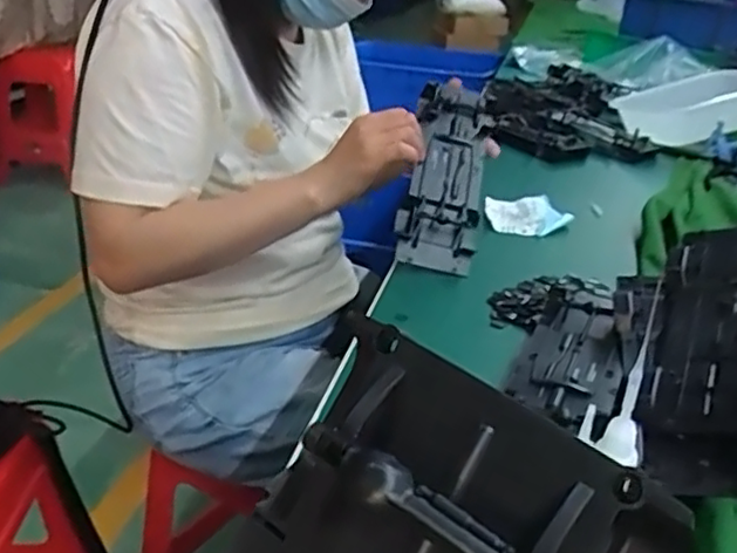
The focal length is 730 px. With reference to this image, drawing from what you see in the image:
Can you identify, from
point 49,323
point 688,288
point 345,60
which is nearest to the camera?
point 688,288

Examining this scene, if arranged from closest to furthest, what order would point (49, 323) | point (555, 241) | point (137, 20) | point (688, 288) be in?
point (688, 288)
point (137, 20)
point (555, 241)
point (49, 323)

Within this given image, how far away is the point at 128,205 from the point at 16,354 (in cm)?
143.2

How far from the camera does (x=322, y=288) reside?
0.887 m

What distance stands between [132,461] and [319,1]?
1102mm

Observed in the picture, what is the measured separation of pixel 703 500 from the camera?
399mm

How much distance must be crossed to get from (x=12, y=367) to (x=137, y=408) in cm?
125.4

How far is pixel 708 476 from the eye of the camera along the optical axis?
40.5 cm

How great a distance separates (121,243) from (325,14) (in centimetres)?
31.3

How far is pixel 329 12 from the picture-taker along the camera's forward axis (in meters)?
0.763

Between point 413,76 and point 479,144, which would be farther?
point 413,76

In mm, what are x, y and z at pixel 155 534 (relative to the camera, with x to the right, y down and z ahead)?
(-272, 330, 950)

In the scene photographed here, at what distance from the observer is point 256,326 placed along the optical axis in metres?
0.821

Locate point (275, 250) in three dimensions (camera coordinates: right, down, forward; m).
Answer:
(-0.101, -0.029, 0.808)

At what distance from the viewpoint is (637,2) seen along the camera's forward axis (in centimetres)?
164.6

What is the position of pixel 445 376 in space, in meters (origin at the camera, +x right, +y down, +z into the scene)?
(0.015, 0.019, 0.138)

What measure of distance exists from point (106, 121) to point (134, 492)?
1065mm

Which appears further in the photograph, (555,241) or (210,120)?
(555,241)

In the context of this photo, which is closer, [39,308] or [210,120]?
[210,120]

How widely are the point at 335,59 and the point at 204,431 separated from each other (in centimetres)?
46.0

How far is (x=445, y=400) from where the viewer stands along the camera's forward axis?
14.2cm

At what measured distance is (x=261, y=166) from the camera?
2.495 ft

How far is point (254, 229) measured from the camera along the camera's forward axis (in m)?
0.723
